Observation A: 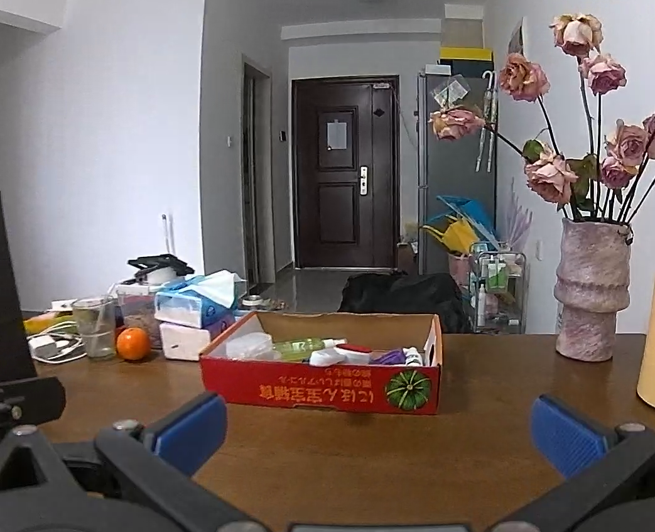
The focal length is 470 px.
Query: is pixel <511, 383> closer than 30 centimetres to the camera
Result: no
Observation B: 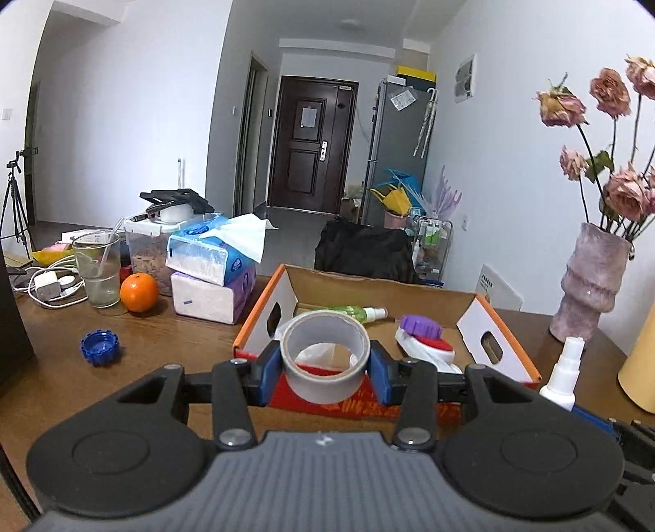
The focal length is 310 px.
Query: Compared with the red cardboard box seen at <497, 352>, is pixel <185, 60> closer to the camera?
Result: no
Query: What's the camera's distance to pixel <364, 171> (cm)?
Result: 450 centimetres from the camera.
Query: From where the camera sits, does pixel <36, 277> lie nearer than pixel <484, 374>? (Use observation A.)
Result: no
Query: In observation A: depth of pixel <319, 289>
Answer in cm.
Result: Roughly 434 centimetres from the viewpoint.
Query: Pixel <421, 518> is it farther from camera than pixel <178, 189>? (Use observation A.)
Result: no
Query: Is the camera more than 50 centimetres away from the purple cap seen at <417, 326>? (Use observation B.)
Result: no
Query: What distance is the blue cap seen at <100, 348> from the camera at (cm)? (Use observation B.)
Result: The depth is 31 centimetres.
